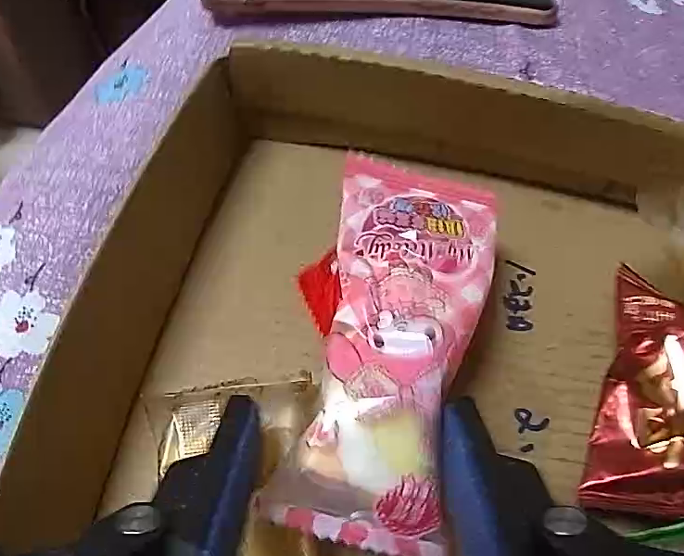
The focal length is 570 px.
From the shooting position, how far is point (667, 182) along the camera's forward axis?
0.162 m

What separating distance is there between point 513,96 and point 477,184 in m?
0.034

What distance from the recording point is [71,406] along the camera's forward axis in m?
0.123

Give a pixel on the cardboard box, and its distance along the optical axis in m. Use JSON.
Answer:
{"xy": [433, 91], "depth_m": 0.163}

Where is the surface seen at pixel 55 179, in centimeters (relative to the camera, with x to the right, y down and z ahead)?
(-10.2, -3.4, 18.2)

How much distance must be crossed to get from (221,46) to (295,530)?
180 mm

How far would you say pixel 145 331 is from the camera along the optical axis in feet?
0.494

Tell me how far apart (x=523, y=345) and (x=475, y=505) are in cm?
7.4

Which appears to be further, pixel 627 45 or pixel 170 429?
pixel 627 45

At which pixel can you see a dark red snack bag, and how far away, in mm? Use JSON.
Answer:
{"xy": [658, 411], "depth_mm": 123}

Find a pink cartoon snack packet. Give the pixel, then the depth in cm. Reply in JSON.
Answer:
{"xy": [400, 354], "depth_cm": 11.9}

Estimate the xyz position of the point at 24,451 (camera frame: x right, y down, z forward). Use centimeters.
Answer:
(-7.1, 3.9, 10.9)

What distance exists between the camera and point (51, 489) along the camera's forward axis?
0.381 feet

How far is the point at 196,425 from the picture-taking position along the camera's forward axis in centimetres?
13.1

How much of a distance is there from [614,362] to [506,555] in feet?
0.280

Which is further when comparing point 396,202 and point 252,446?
point 396,202

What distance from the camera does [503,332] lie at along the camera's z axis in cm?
15.5

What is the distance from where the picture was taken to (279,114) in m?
0.184

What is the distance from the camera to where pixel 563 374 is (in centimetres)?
14.8

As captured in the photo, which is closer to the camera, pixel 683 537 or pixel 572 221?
pixel 683 537
